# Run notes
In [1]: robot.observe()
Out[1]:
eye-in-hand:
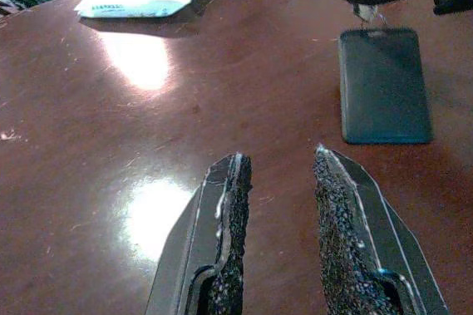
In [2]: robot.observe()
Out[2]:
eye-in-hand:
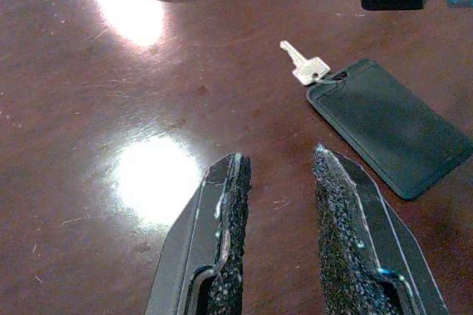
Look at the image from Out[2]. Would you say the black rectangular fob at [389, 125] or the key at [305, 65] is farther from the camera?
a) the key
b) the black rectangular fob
a)
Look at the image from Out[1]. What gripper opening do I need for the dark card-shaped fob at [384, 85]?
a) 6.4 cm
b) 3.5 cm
a)
